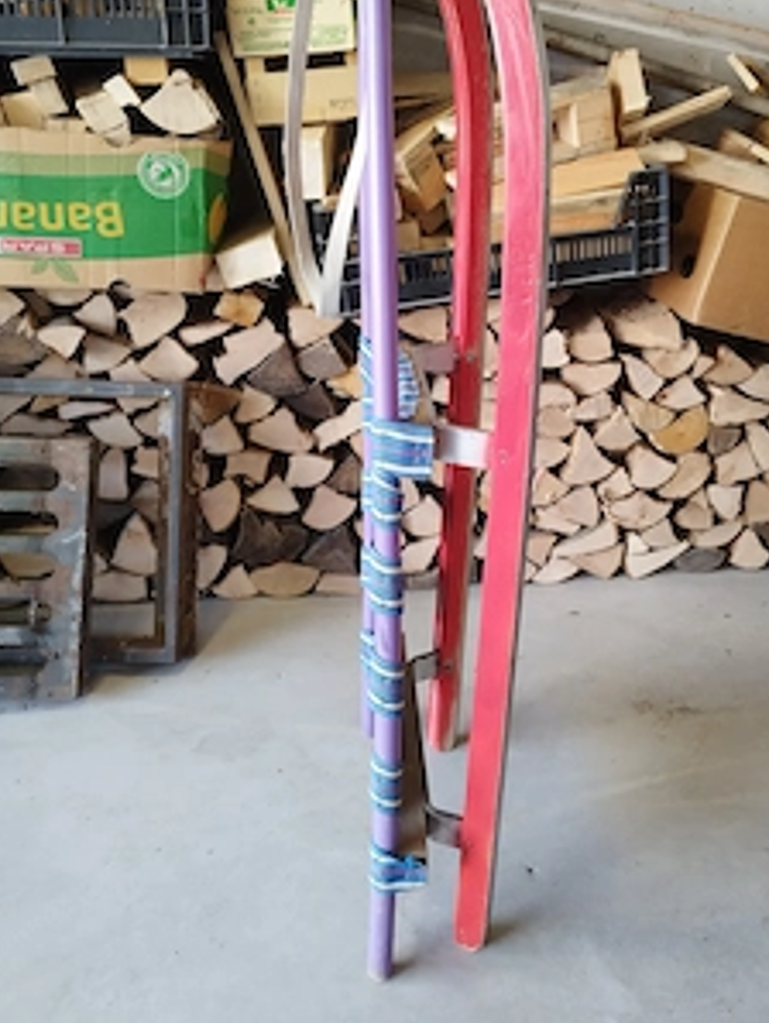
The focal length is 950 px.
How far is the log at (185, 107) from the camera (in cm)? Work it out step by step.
Edges: (163, 83), (213, 131)
Physical size ≈ 12.4 cm
Size in the image = √((213 − 163)² + (131 − 83)²) = 69 px
Depth = focal length × physical size / size in the image = 950 × 12.4 / 69 = 170.7 cm
